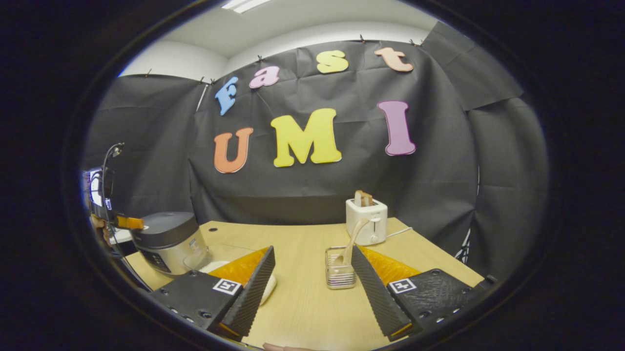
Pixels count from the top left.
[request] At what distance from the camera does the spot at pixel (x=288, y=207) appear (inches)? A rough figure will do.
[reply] 33 inches
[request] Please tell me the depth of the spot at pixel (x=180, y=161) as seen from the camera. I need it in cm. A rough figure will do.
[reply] 87 centimetres
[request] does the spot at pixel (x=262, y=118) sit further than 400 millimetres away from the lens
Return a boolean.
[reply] true
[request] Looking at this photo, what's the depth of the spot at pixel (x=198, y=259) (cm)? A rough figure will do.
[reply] 32 centimetres
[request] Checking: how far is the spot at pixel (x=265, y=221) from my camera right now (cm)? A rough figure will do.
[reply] 89 centimetres
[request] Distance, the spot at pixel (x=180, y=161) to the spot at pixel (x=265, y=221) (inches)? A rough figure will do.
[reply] 32 inches
